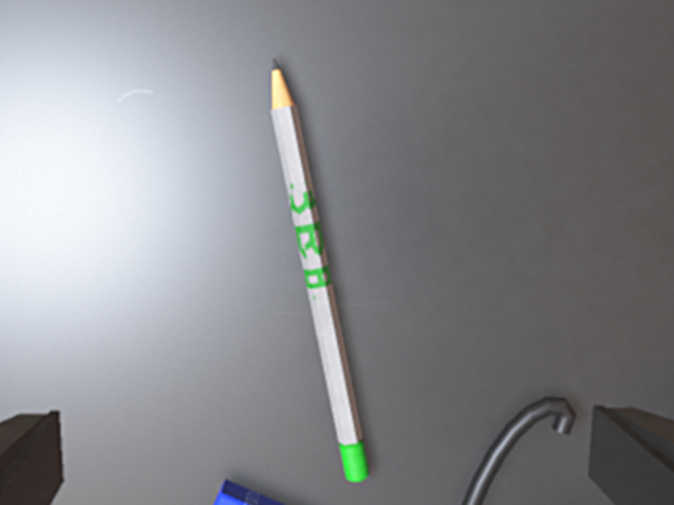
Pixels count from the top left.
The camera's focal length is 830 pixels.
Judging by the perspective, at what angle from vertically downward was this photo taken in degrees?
9
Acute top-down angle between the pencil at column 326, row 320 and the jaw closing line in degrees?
78
